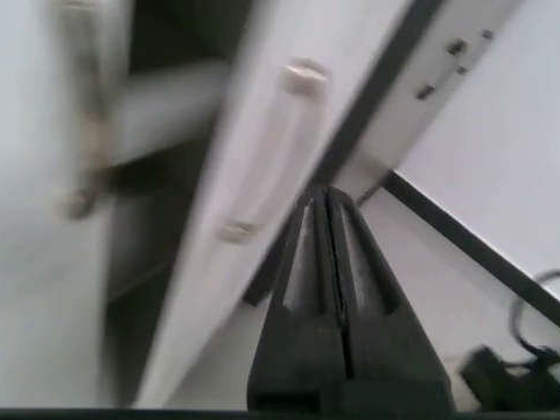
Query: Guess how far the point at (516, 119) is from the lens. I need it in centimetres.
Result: 82.3 centimetres.
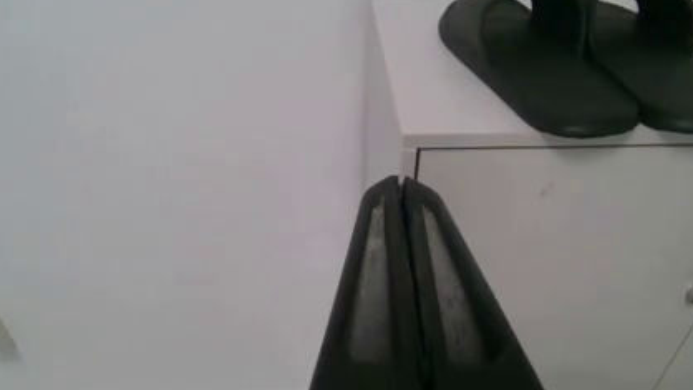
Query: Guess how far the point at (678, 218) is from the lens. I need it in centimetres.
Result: 32.8 centimetres.
